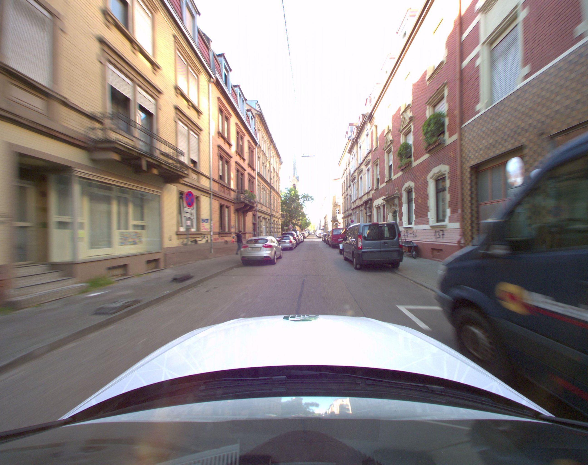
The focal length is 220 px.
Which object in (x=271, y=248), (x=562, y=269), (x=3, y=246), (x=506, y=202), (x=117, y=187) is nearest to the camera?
(x=562, y=269)

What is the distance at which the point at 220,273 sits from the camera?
740cm

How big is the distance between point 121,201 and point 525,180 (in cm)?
1058

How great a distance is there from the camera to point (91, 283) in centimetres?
624

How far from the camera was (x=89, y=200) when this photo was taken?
22.6 ft

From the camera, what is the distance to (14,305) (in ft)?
14.9

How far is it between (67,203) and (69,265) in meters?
1.89

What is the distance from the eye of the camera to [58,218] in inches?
238

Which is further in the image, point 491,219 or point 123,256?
point 123,256

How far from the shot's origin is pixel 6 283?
443 centimetres

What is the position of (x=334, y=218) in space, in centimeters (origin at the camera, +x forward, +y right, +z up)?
(5838, 963, 322)

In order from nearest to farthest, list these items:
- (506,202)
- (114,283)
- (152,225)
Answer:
(506,202) → (114,283) → (152,225)

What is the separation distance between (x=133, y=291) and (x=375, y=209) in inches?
738

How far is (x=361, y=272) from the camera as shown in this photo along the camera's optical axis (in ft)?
27.9

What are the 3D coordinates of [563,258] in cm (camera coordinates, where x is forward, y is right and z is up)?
(153, 184, -19)

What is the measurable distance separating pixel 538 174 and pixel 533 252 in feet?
2.04

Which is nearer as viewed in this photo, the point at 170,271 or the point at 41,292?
the point at 41,292

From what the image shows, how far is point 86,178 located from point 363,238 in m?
9.00

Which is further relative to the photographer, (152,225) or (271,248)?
(271,248)

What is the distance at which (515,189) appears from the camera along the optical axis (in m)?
1.95

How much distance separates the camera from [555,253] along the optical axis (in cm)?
157

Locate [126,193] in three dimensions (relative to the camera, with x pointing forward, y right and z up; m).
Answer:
(8.35, -6.51, 1.40)

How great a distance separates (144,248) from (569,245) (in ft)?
36.7
